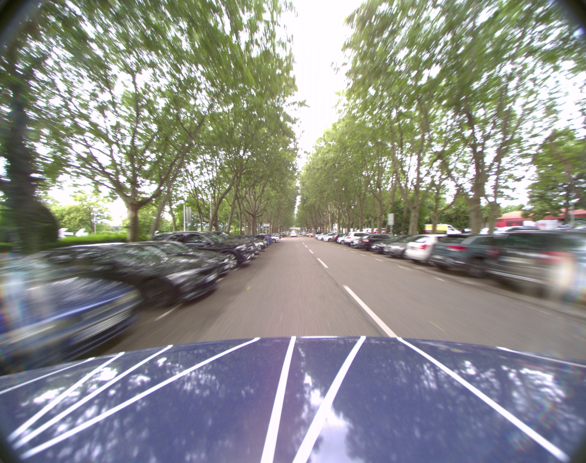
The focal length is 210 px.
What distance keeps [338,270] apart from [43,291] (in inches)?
322

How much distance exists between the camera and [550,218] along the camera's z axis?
34.2 metres

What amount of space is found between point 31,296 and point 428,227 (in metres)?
38.7

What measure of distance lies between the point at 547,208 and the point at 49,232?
54.0 metres

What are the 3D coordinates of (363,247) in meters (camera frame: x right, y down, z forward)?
(5.70, 1.12, 16.86)

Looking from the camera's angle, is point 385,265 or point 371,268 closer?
point 371,268

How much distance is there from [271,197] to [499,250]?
38.8 m

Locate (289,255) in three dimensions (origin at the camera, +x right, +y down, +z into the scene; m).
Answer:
(-0.32, 1.55, 14.95)

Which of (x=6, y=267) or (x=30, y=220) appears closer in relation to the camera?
(x=6, y=267)

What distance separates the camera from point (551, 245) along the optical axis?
4725 mm

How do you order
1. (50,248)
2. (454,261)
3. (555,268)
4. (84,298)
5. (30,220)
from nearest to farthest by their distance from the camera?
(84,298) → (555,268) → (454,261) → (30,220) → (50,248)

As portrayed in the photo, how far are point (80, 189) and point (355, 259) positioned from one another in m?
28.7

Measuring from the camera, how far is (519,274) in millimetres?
5145

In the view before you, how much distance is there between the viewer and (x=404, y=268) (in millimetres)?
9486

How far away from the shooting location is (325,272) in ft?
27.4

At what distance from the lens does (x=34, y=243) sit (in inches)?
448

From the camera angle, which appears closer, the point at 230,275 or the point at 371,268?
the point at 230,275

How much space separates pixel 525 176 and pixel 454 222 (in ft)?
109

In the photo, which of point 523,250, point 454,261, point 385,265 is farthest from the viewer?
point 385,265

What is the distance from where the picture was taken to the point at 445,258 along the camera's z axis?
7.54 meters

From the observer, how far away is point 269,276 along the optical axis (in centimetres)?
800

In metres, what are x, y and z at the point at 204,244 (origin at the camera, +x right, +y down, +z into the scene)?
(-3.86, 0.44, 8.89)

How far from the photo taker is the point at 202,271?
5.14 m
